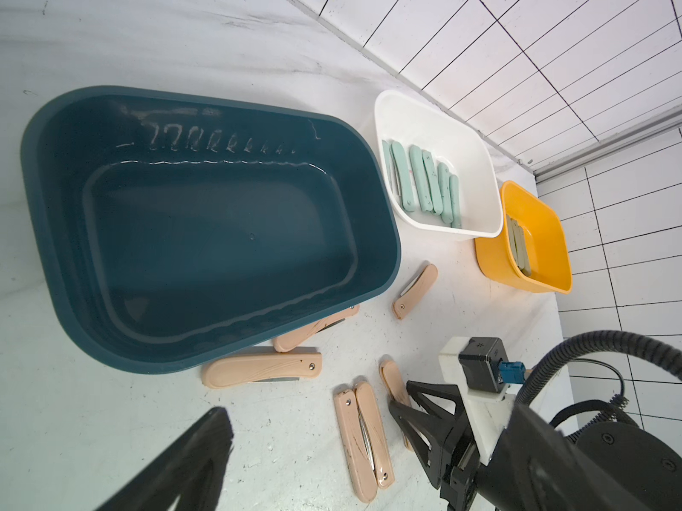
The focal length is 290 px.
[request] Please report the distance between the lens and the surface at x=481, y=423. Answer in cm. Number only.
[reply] 22.0
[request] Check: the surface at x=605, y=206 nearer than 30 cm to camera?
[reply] Nope.
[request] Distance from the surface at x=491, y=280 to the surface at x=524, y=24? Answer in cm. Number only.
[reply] 37.6
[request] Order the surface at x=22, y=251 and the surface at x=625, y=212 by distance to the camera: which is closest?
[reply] surface at x=22, y=251
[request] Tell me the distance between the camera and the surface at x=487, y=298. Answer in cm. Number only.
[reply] 47.2
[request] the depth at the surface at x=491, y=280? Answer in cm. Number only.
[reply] 49.1
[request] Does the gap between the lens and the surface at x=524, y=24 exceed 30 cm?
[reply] Yep.
